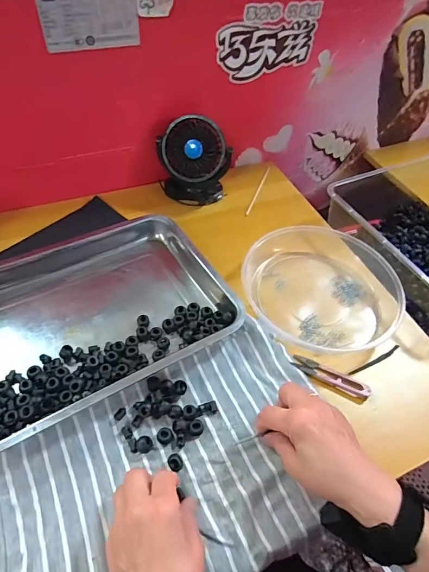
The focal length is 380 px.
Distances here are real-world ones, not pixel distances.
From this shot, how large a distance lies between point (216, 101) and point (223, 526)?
2.047ft

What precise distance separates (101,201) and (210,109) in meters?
0.25

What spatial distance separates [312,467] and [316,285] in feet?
0.96

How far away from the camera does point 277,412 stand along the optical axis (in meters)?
0.39

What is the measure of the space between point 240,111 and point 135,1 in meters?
0.25

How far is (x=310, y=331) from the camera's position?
52.4cm

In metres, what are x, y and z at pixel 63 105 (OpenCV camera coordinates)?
(-0.236, -0.284, 0.590)

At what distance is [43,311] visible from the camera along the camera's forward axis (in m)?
0.52

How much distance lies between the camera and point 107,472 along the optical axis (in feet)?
1.30

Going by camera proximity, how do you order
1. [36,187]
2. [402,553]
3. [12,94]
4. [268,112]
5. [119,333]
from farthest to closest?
[268,112] > [36,187] > [12,94] > [119,333] > [402,553]

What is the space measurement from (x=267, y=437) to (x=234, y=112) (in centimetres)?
54.8

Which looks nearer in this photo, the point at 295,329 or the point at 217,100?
the point at 295,329

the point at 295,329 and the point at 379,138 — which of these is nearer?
the point at 295,329

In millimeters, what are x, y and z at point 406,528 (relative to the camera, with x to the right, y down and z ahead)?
(161, 203, 315)

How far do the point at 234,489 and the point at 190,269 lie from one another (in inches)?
12.09

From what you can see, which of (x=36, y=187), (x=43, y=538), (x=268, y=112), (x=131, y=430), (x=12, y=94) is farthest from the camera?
(x=268, y=112)

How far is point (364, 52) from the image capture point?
69.4 centimetres

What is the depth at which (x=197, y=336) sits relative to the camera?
0.49 m

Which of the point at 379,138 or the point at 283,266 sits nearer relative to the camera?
the point at 283,266

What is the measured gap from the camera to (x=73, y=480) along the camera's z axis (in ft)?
1.29

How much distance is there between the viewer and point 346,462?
0.35 m

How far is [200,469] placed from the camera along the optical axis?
40.5 centimetres

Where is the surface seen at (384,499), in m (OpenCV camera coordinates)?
(0.147, 0.184, 0.325)
